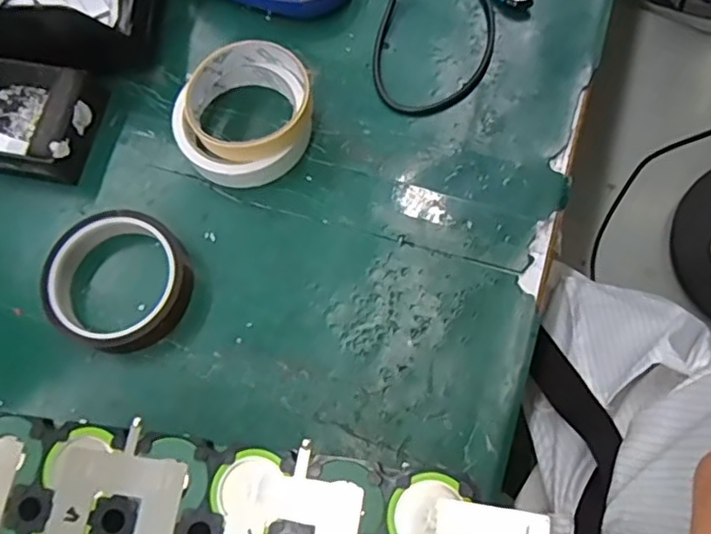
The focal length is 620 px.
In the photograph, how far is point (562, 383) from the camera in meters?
0.471

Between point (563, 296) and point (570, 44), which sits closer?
point (570, 44)

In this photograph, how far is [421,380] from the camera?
382mm

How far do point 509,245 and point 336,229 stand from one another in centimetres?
11.6

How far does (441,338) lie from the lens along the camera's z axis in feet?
1.281

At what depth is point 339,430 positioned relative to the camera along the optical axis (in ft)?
1.240

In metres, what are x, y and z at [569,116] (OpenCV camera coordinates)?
(0.150, -0.105, 0.433)

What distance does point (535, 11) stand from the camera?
46.5cm

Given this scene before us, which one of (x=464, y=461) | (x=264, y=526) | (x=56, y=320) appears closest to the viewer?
(x=264, y=526)

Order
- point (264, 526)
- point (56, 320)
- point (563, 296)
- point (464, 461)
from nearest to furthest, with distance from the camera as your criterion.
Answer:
1. point (264, 526)
2. point (464, 461)
3. point (56, 320)
4. point (563, 296)

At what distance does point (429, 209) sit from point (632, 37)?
3.570 feet

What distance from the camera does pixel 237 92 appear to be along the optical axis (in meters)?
0.471

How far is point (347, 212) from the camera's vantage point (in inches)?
16.75

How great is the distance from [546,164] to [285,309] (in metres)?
0.202

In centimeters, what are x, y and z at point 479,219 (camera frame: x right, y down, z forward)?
(8.4, -3.2, 41.6)

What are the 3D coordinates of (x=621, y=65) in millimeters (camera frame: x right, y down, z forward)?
(550, -413, 1275)

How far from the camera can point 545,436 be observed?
18.62 inches

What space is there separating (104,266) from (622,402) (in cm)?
39.3

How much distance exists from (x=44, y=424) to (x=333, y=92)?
0.298 meters

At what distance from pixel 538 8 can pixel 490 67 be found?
0.201 feet

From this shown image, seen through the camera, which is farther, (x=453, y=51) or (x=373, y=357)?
(x=453, y=51)

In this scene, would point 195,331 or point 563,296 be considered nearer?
point 195,331

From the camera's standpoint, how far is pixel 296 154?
435 millimetres
